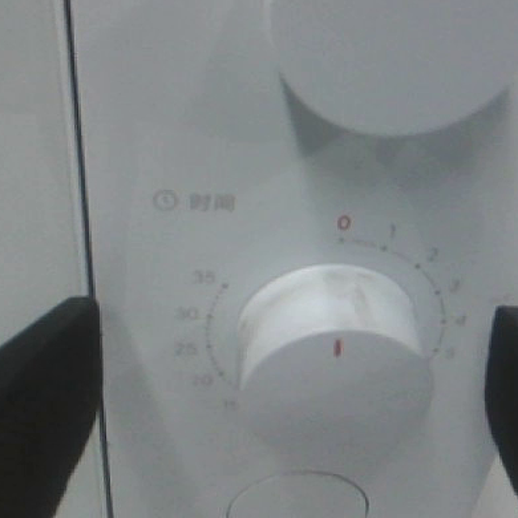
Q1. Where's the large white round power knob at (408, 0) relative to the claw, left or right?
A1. right

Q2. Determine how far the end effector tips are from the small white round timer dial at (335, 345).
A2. 0.8 centimetres

